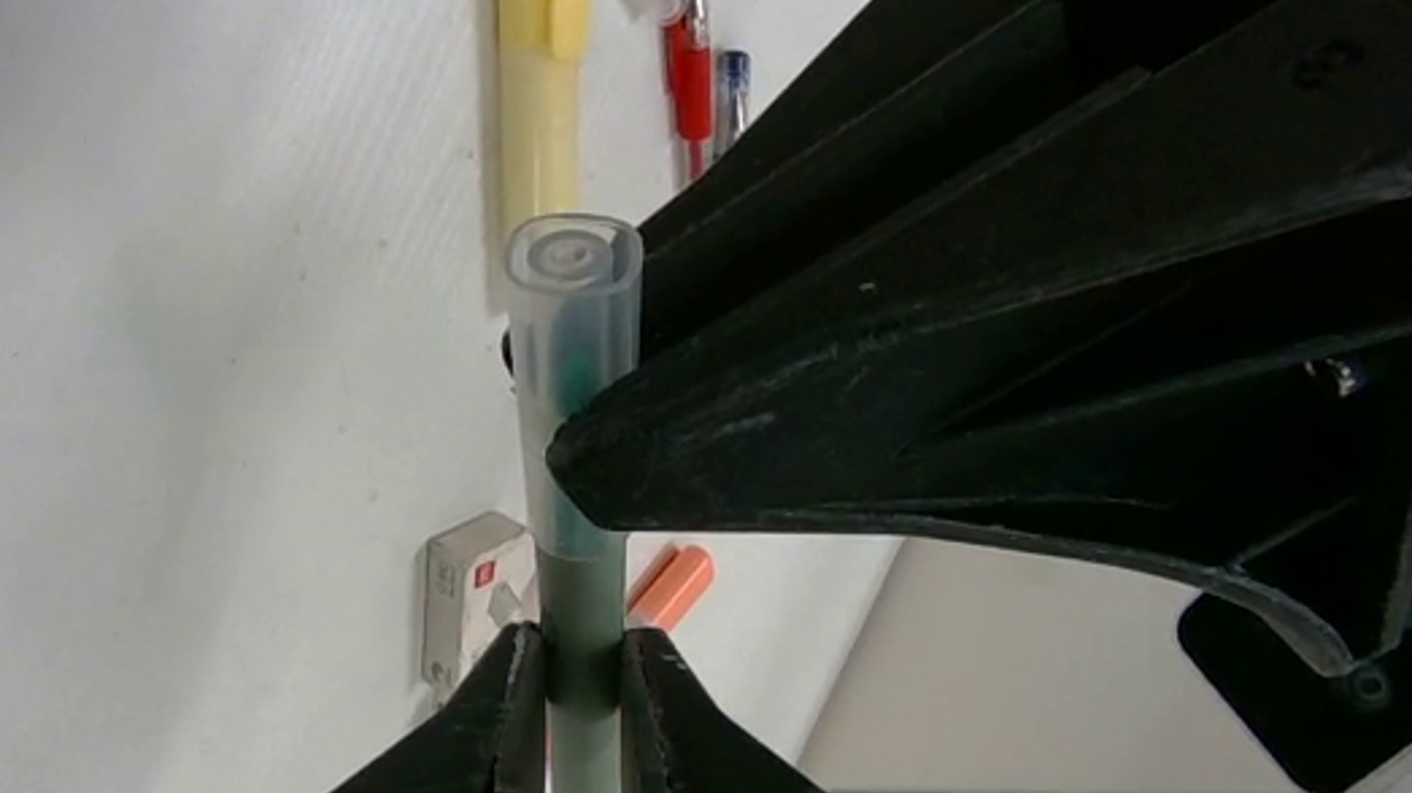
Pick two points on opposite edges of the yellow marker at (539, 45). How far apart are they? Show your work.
True size ≈ 2.1 cm
Edge pixels: (500, 45), (584, 45)
Size in the image = 584 - 500 = 84 px
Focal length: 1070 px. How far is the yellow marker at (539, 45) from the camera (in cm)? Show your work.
Distance = focal length × true size / size in the image = 1070 × 2.1 / 84 = 26.8 cm
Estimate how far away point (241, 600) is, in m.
0.27
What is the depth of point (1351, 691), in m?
0.18
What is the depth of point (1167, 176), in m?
0.08
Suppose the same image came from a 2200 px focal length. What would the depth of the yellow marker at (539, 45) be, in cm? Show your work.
Distance = focal length × true size / size in the image = 2200 × 2.1 / 84 = 55.0 cm
